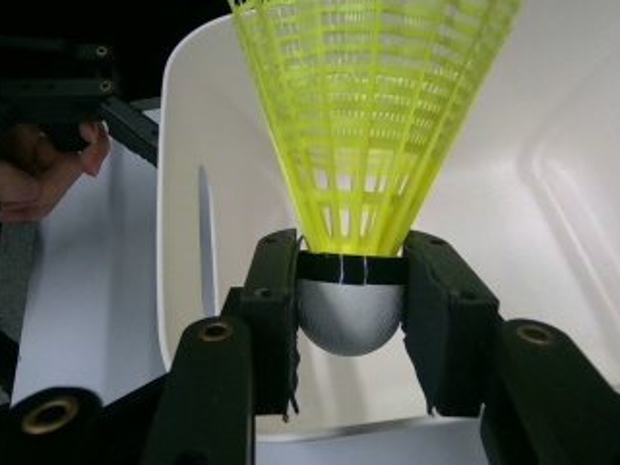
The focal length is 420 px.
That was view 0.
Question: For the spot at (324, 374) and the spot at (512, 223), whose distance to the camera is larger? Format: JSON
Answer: {"value": "spot at (512, 223)"}

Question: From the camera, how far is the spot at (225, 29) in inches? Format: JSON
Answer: {"value_in": 7.7}

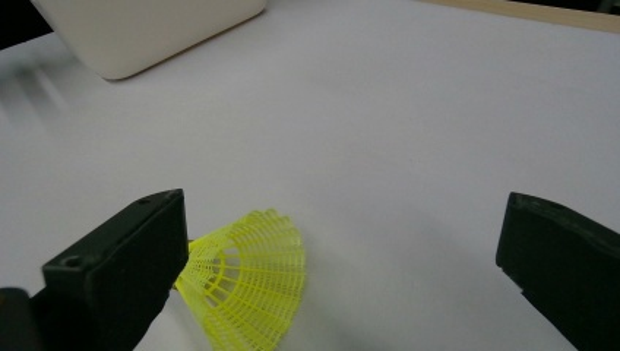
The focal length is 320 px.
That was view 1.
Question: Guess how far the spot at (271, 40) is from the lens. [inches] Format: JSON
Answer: {"value_in": 14.8}

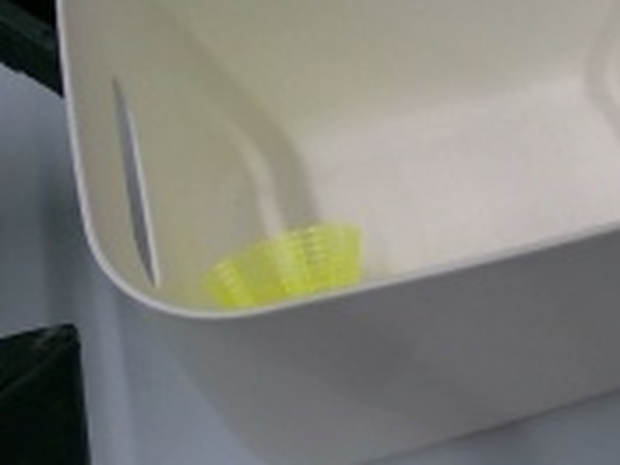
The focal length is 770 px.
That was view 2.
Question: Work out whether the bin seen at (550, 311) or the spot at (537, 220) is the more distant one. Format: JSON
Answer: {"value": "spot at (537, 220)"}

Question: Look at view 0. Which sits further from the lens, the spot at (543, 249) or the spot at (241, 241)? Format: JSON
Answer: {"value": "spot at (543, 249)"}

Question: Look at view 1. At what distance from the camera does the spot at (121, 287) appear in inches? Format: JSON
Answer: {"value_in": 2.5}

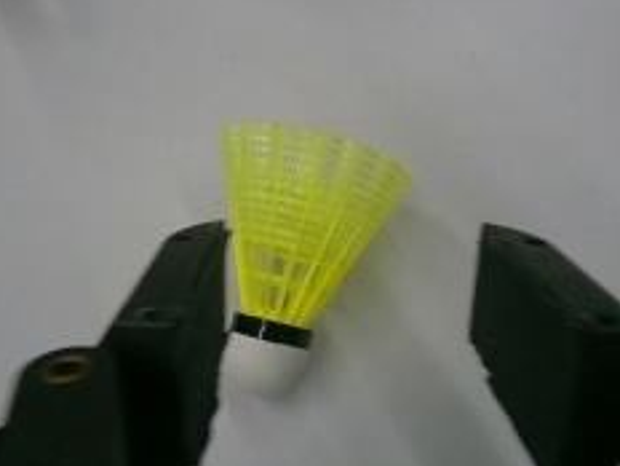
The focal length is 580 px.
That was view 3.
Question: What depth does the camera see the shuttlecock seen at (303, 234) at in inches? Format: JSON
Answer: {"value_in": 7.1}

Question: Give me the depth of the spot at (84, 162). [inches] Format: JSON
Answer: {"value_in": 9.4}

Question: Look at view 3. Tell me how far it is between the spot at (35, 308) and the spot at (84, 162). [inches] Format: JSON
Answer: {"value_in": 2.5}

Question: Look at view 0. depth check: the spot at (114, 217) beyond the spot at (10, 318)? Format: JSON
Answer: {"value": false}

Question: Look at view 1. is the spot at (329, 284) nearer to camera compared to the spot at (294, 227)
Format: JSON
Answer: {"value": true}

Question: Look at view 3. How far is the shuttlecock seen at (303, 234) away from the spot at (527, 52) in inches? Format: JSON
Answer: {"value_in": 5.5}

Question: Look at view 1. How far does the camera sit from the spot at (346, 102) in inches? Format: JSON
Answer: {"value_in": 10.6}

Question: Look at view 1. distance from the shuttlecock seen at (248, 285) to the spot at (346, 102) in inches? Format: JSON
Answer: {"value_in": 6.7}

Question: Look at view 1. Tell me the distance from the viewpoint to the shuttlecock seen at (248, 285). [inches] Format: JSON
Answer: {"value_in": 6.7}

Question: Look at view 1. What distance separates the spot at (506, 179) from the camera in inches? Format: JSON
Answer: {"value_in": 7.6}

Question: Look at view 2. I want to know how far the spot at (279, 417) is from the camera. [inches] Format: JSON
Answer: {"value_in": 9.0}

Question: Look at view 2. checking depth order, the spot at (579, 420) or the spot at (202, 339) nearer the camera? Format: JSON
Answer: {"value": "spot at (202, 339)"}

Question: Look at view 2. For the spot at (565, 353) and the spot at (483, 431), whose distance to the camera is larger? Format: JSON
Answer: {"value": "spot at (483, 431)"}

